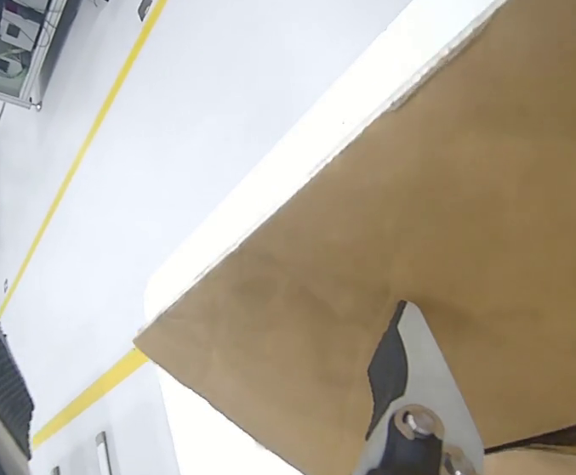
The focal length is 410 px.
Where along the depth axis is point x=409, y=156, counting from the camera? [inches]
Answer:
4.7 inches
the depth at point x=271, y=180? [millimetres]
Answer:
482 millimetres
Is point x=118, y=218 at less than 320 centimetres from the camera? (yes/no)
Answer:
yes
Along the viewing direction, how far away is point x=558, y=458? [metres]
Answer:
0.151 metres
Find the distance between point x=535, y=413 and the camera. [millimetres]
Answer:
147 millimetres
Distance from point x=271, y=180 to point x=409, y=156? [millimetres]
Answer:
368 millimetres
